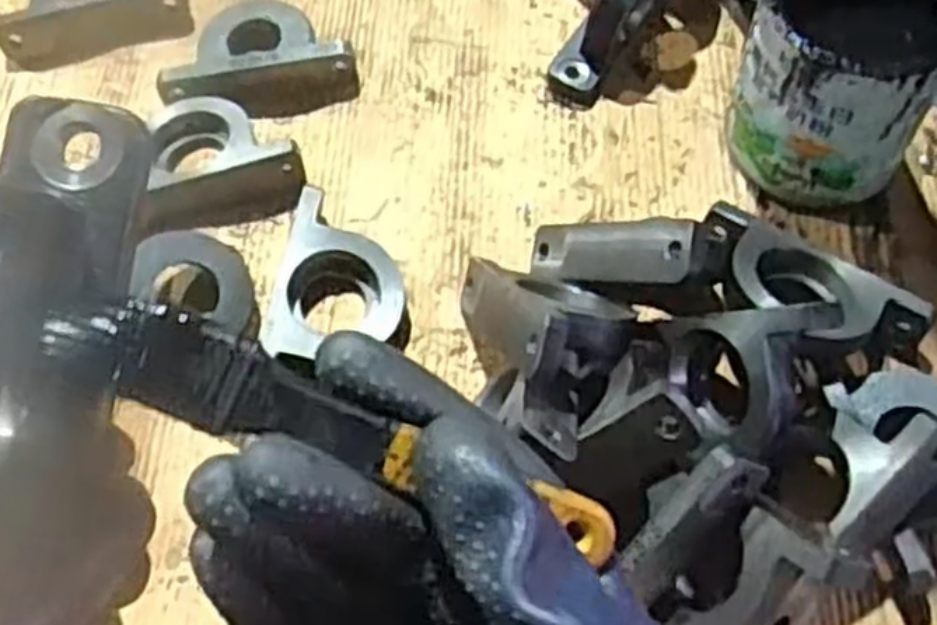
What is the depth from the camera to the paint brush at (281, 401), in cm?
24.3
